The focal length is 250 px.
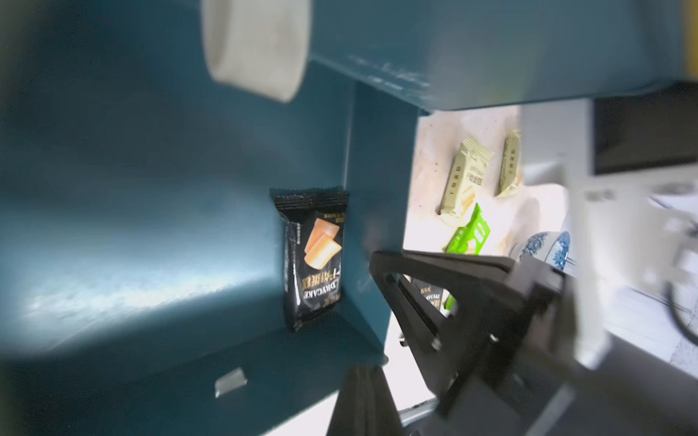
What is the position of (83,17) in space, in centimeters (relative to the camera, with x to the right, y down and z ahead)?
(-10.2, -7.2, 10.1)

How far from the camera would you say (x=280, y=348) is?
165 mm

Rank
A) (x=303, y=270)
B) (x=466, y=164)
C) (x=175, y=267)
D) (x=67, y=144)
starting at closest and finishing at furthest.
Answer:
(x=67, y=144)
(x=175, y=267)
(x=303, y=270)
(x=466, y=164)

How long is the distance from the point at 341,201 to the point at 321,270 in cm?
4.9

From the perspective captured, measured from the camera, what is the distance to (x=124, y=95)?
11.2 cm

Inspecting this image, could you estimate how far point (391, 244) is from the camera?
15.9cm

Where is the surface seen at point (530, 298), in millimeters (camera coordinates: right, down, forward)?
(74, 31, 98)

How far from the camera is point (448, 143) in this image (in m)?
0.251

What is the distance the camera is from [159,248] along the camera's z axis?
5.13 inches

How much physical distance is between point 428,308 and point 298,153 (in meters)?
0.123

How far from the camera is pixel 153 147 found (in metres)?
0.121

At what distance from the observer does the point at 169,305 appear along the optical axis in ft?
0.454

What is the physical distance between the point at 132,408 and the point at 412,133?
200 mm

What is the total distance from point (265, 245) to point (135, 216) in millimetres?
66

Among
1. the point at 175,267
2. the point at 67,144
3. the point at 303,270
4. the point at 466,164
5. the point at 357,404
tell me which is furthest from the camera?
the point at 466,164

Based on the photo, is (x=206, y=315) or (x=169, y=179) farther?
(x=206, y=315)

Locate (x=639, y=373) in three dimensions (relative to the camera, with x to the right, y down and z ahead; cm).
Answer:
(9.2, 4.6, 7.4)

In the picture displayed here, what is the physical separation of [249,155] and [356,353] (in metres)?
0.139

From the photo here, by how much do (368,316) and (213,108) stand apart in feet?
0.507

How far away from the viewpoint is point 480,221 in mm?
302

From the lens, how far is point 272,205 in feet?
0.524

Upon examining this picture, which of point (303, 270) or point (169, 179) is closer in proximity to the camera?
point (169, 179)
